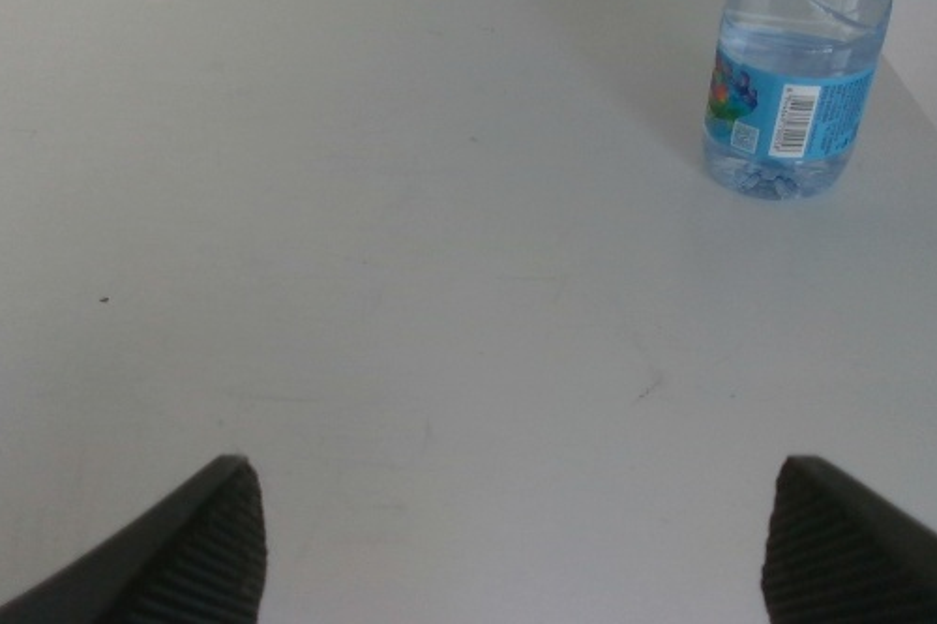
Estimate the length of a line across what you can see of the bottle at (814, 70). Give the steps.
Actual size ≈ 6.0 cm
Edge pixels: (717, 55), (870, 80)
Size in the image = sqrt((870 - 717)^2 + (80 - 55)^2) = 155 px
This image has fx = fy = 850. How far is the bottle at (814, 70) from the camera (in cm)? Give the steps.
Distance = focal length * actual size / size in the image = 850 * 6.0 / 155 = 32.9 cm
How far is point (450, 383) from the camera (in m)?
0.300
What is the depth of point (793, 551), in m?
0.109
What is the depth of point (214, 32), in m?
0.521
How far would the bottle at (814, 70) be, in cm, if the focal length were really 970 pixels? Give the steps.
Distance = focal length * actual size / size in the image = 970 * 6.0 / 155 = 37.5 cm
